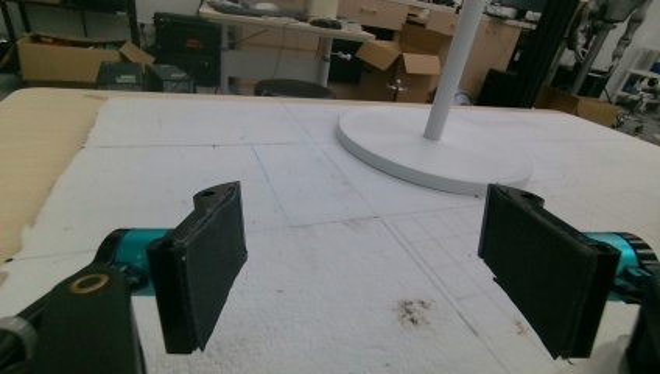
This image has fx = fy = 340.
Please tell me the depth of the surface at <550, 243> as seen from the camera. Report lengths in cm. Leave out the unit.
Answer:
7.4
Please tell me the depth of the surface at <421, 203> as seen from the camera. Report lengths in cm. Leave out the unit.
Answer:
26.7
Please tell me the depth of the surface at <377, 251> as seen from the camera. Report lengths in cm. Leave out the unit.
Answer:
20.7
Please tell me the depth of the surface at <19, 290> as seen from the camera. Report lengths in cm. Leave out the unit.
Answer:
14.6
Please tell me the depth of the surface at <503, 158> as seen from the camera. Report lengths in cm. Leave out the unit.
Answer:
35.4
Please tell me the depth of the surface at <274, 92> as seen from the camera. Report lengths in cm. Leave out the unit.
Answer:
122.8
